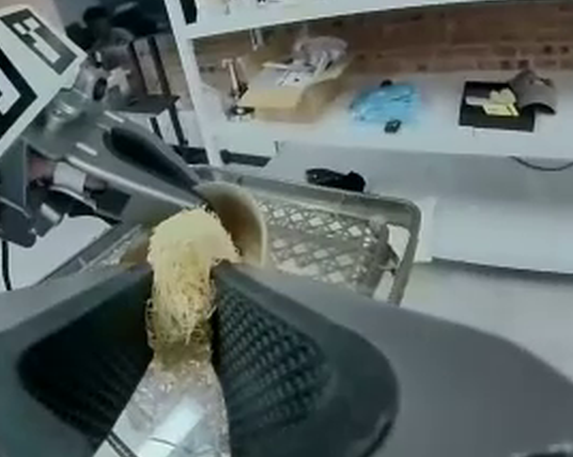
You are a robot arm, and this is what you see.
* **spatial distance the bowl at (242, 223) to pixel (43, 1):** 3358 mm
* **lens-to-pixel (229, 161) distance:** 2109 mm
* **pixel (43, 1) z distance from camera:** 1867 mm
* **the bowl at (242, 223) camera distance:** 215 mm
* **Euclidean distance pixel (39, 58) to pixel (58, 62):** 18 mm
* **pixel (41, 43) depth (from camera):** 132 mm
